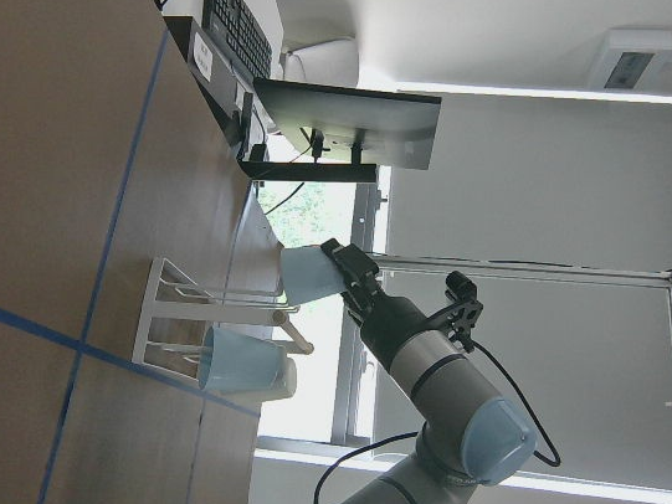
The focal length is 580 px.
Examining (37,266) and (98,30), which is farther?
(98,30)

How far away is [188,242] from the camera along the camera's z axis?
0.82 meters

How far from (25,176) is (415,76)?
2489mm

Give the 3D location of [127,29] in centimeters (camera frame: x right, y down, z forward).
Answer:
(-22.2, -23.8, 61.2)

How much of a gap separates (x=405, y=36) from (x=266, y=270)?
1625 mm

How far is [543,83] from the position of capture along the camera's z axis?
2708 mm

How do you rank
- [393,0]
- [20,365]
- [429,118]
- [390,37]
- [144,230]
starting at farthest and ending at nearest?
[390,37], [393,0], [429,118], [144,230], [20,365]

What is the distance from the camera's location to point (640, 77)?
2472mm

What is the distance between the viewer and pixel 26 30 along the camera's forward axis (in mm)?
458

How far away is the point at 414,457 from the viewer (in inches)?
22.01

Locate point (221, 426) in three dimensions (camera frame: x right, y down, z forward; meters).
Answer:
(-0.204, 0.311, 1.026)

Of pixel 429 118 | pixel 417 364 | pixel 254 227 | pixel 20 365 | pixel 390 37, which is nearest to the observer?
pixel 20 365

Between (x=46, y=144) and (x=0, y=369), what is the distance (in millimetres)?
190

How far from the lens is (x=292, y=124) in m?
1.14

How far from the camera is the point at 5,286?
17.82 inches

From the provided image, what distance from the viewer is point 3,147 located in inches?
17.31

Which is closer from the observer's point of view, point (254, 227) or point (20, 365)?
point (20, 365)

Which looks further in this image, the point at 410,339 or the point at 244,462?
the point at 244,462

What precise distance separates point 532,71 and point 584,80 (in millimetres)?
247

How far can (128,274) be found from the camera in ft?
2.14

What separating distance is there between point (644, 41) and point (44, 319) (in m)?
2.49

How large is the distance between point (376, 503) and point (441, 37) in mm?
2320

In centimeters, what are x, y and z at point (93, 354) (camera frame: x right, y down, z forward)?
(-25.0, 10.6, 59.0)
